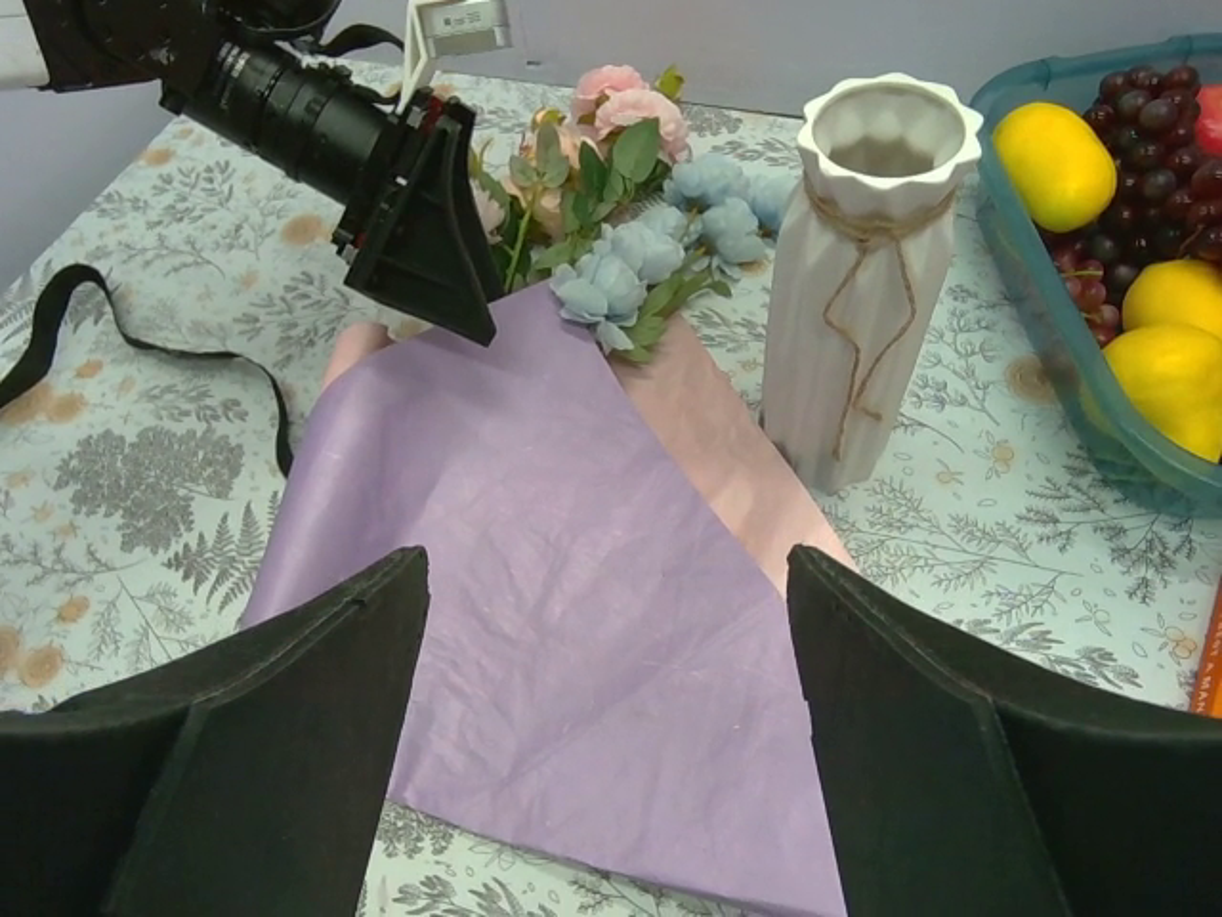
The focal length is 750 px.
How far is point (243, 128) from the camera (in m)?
0.37
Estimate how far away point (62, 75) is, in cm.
31.2
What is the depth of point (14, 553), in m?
0.53
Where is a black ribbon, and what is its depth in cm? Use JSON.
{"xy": [52, 304], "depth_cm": 64.9}
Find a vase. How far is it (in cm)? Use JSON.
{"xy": [888, 148], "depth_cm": 32.6}
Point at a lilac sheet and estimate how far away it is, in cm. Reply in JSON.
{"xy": [608, 717], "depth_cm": 42.8}
